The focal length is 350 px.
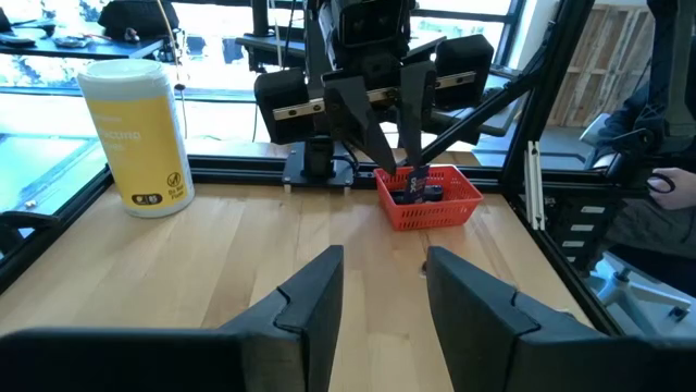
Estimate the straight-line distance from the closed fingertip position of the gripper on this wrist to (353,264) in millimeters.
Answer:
389

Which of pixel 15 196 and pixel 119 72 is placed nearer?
pixel 119 72

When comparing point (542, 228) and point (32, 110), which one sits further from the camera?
point (32, 110)

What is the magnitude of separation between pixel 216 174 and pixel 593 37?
3.689 metres

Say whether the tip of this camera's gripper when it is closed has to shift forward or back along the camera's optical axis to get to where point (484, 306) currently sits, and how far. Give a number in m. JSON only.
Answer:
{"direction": "back", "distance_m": 0.041}

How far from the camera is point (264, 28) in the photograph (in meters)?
1.010

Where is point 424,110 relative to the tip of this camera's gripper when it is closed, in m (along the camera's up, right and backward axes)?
(0.091, 0.049, -0.175)

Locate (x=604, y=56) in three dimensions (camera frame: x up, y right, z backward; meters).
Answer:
(1.292, 2.279, -3.139)

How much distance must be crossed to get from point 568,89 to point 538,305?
400.2 centimetres

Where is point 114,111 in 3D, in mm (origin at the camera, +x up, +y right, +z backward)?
(111, -300, -442)

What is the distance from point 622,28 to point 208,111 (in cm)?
365.0

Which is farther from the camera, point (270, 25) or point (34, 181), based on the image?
point (34, 181)

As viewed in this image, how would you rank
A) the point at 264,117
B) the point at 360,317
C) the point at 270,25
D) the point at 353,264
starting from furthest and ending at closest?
the point at 270,25
the point at 353,264
the point at 360,317
the point at 264,117

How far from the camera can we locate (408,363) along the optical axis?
0.374 metres

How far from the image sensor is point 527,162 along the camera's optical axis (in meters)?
0.611

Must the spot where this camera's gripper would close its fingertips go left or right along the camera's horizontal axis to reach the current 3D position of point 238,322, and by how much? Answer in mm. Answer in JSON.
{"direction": "left", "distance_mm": 30}

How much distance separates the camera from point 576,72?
3250mm

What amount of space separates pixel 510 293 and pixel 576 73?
398.2 cm

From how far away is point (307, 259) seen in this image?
49.2cm

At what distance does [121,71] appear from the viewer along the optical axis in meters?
0.445

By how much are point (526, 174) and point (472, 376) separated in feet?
2.009

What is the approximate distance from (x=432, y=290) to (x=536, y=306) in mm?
34

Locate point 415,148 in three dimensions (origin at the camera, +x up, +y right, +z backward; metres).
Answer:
(0.036, 0.046, -0.249)

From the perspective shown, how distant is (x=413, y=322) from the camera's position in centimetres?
41.7

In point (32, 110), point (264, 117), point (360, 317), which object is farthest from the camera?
point (32, 110)

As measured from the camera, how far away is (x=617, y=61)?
10.293ft

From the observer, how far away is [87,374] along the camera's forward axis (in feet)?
0.119
